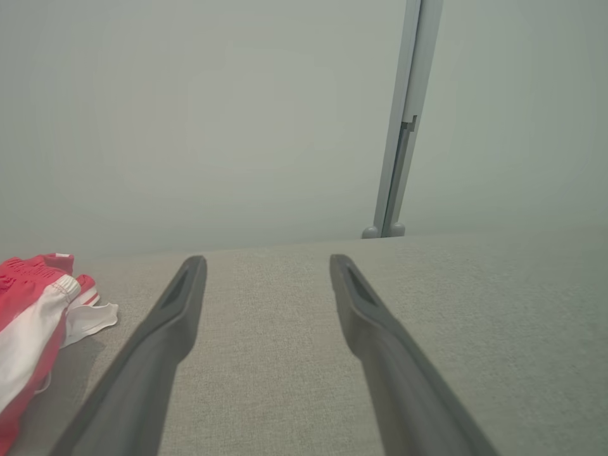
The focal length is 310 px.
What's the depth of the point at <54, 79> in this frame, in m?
Maybe 0.527 metres.
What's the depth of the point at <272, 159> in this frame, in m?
Maybe 0.690 metres.
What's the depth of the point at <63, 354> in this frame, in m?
Maybe 0.268 metres.
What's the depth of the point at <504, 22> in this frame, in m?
Maybe 0.670 metres.
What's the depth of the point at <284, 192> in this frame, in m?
Maybe 0.732 metres.
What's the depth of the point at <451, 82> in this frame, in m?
Maybe 0.708 metres.
